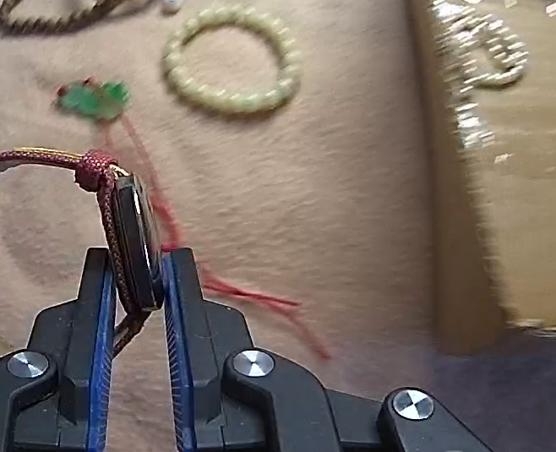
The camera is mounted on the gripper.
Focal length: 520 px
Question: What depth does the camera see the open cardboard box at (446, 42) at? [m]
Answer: 0.141

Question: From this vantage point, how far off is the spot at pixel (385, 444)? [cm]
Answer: 7.7

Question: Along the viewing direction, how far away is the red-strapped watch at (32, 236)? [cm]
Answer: 19.2

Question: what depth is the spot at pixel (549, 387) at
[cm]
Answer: 17.0

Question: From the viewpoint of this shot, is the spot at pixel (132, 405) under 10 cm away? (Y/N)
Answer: N

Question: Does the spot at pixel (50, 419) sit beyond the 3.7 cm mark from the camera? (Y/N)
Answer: Y

